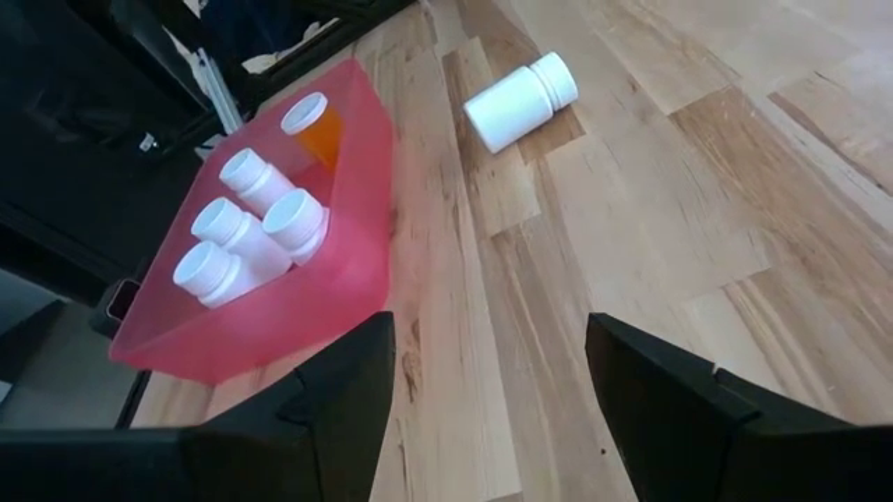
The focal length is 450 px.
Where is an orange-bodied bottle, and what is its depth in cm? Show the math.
Pixel: (311, 124)
Opposite edges: (306, 146), (335, 111)
Apparent size = √((335 − 306)² + (146 − 111)²) = 45 px
Physical size ≈ 3.9 cm
Distance = focal length × physical size ÷ apparent size = 450 × 3.9 ÷ 45 = 39.0 cm
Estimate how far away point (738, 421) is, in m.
0.058
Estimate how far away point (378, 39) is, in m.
0.617
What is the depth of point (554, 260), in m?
0.244
